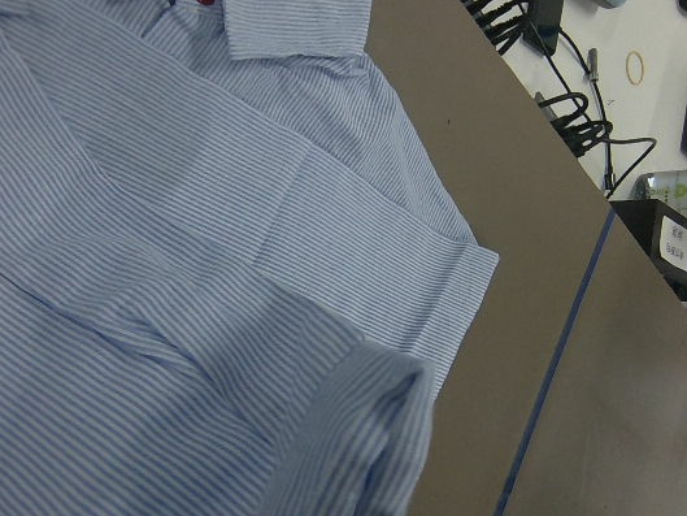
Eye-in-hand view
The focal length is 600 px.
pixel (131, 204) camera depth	11.2 in
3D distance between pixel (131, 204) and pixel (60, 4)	3.6 in
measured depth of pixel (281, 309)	11.6 in
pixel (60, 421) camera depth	10.4 in
